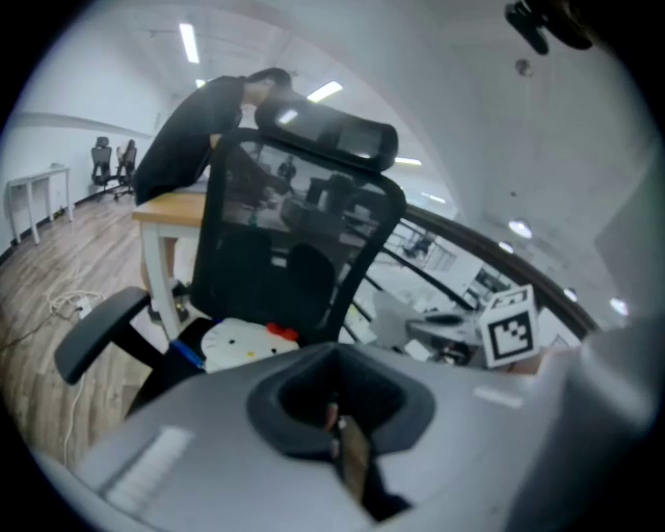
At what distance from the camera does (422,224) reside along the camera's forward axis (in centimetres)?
56.7

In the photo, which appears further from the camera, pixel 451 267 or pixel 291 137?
pixel 451 267

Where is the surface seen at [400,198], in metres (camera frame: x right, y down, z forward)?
(0.179, -0.180, 0.379)

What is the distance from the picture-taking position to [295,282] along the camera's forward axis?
392 mm

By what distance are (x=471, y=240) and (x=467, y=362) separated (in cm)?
44.9

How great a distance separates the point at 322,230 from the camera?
37.5cm

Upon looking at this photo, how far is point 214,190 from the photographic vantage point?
1.012 ft

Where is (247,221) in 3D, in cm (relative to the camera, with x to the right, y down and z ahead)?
(-20.5, -10.7, 34.1)

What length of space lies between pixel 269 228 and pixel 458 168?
3.523 meters

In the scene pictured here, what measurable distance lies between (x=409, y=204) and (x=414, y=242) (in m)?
3.953

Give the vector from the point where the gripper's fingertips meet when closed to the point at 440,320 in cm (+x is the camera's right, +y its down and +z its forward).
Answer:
(17.4, 4.0, 11.9)

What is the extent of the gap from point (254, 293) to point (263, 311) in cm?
5.8

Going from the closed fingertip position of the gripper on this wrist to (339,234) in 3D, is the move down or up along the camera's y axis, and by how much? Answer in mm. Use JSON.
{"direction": "up", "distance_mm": 133}

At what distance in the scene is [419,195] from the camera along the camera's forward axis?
4414 mm

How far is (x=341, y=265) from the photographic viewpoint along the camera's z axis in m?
0.399

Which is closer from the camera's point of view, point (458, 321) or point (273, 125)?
point (458, 321)

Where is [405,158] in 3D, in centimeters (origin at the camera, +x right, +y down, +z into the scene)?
(215.8, -321.8, 386.1)

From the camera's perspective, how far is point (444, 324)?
0.725ft

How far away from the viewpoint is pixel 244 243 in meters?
0.349

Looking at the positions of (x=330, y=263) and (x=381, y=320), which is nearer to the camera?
(x=381, y=320)

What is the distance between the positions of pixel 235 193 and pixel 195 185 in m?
0.430

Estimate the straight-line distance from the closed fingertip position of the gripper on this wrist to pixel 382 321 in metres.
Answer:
0.207

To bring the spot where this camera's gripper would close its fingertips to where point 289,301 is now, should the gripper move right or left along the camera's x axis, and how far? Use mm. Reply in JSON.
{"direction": "left", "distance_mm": 125}

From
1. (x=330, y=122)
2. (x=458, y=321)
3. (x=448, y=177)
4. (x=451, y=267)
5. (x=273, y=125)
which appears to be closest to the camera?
(x=458, y=321)

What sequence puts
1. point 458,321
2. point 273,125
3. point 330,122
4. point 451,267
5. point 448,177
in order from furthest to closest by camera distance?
point 451,267 → point 448,177 → point 330,122 → point 273,125 → point 458,321

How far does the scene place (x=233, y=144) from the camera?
0.294 metres

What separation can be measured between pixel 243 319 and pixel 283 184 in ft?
1.265
